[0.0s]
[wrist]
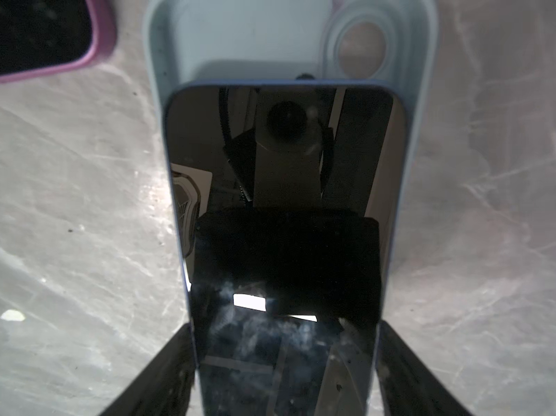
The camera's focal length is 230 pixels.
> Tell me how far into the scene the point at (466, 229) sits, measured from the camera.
9.4 cm
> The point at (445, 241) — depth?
9.7 cm
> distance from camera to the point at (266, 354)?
9.4 cm
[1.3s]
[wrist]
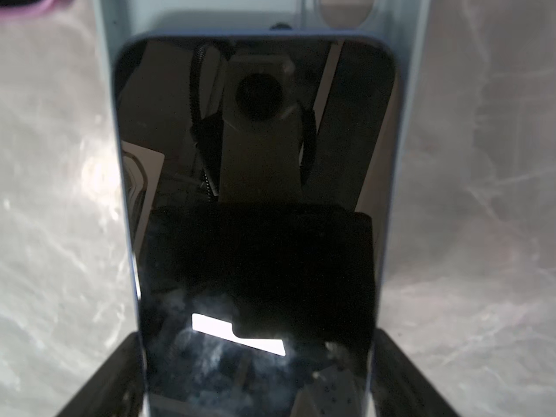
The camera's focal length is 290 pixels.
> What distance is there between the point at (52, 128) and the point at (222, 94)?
5.6 cm
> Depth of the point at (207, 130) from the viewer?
7.2 cm
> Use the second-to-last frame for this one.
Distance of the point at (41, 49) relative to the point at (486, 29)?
12.5 cm
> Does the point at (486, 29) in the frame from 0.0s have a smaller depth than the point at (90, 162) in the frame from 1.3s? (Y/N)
Y
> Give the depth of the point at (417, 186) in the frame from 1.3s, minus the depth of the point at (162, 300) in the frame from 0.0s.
-2.2 cm
